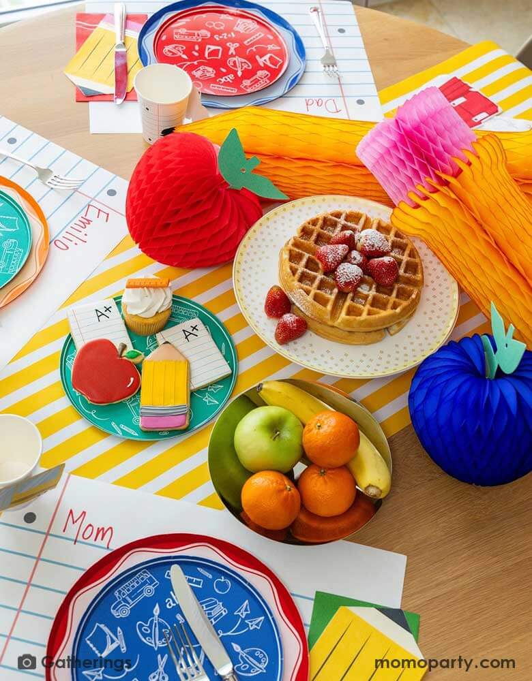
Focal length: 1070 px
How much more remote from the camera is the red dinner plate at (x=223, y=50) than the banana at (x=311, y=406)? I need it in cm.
My estimate is 35 centimetres.

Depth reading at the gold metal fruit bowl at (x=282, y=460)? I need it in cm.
Looks like 125 centimetres.

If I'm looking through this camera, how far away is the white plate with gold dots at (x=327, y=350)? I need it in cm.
Depth: 136 centimetres.

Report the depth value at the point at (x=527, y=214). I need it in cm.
139 centimetres, roughly.

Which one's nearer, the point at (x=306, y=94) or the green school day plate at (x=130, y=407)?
That's the green school day plate at (x=130, y=407).

